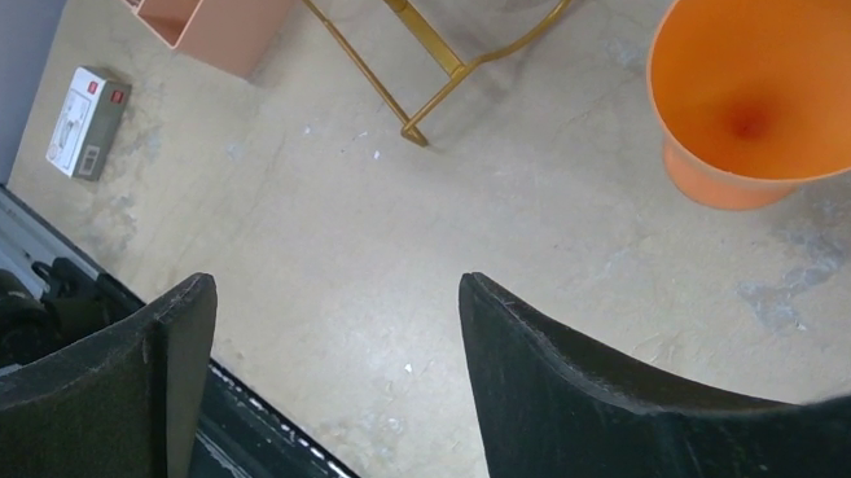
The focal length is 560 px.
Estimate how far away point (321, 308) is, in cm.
46.2
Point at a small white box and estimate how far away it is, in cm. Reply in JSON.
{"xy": [97, 96], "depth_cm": 57.6}
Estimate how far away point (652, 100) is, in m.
0.206
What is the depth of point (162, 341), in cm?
10.4
